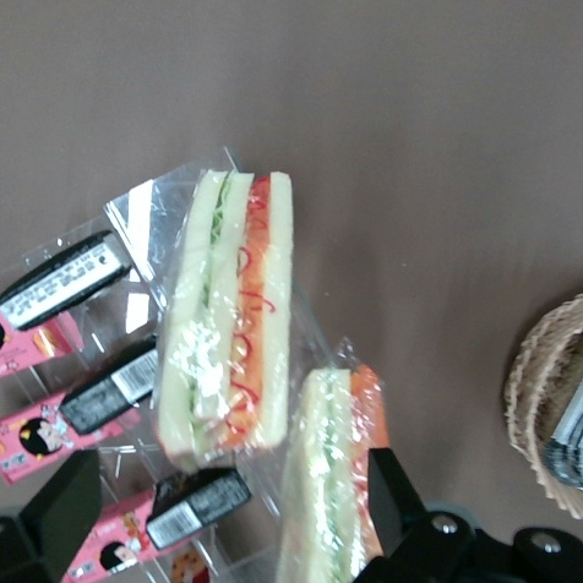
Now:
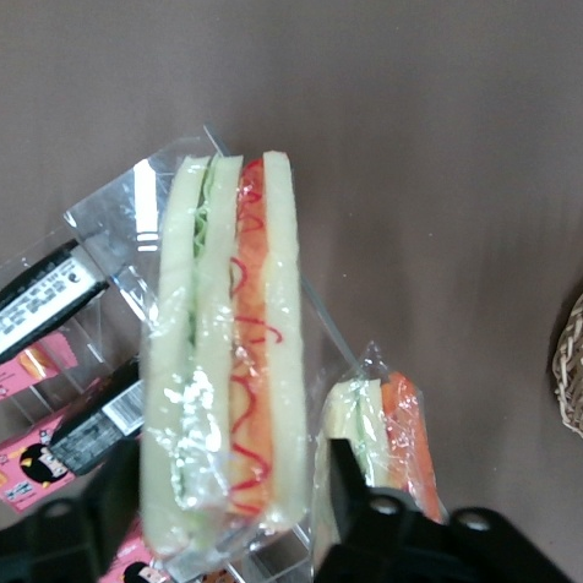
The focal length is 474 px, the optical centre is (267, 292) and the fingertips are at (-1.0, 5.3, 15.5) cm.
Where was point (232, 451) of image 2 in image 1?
[231, 385]
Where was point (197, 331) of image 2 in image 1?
[210, 297]
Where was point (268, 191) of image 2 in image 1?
[273, 201]
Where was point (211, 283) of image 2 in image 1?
[223, 264]
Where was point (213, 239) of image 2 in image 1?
[226, 232]
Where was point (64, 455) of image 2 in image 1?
[72, 415]
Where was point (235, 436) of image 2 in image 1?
[234, 375]
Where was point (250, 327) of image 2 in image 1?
[251, 298]
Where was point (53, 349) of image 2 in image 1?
[66, 329]
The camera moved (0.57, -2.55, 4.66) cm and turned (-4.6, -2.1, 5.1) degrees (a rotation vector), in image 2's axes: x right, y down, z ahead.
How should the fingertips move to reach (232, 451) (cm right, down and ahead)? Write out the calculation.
In image 1: (231, 385)
Lens distortion: small
Corrected for the turn = (231, 385) rotated by (4.6, 2.1, -5.1) degrees = (255, 348)
Disparity in y = 348 - 451 = -103 px
Pixels from centre = 348 - 292 = 56 px
Depth = (focal length · move down - pixels from centre · move ahead) / disparity = (474 · (-2.55) - 56 · 4.66) / (-103) = (-1208.7 - 260.96) / (-103) = -1469.66 / (-103) = 14.3 cm
Right of the camera = (x - centre x) · depth / focal length = (232 - 267) · 14.3 / 474 = -1.1 cm
Down from the camera = (y - centre y) · depth / focal length = (451 - 292) · 14.3 / 474 = 4.8 cm
From the fingertips = (right, down, depth) - fingertips = (-1.1, 4.8, 14.3) - (-1.0, 5.3, 15.5) = (-0.1, -0.5, -1.2) cm
If I closed now, would that point be between the fingertips? yes
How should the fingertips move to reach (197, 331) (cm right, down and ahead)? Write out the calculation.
In image 1: (210, 297)
Lens distortion: small
Corrected for the turn = (210, 297) rotated by (4.6, 2.1, -5.1) degrees = (226, 263)
Disparity in y = 263 - 331 = -68 px
Pixels from centre = 263 - 292 = -29 px
Depth = (focal length · move down - pixels from centre · move ahead) / disparity = (474 · (-2.55) - (-29) · 4.66) / (-68) = (-1208.7 - (-135.14)) / (-68) = -1073.56 / (-68) = 15.8 cm
Right of the camera = (x - centre x) · depth / focal length = (197 - 267) · 15.8 / 474 = -2.3 cm
Down from the camera = (y - centre y) · depth / focal length = (331 - 292) · 15.8 / 474 = 1.3 cm
From the fingertips = (right, down, depth) - fingertips = (-2.3, 1.3, 15.8) - (-1.0, 5.3, 15.5) = (-1.3, -4.0, 0.3) cm
If I closed now, would that point be between the fingertips? no
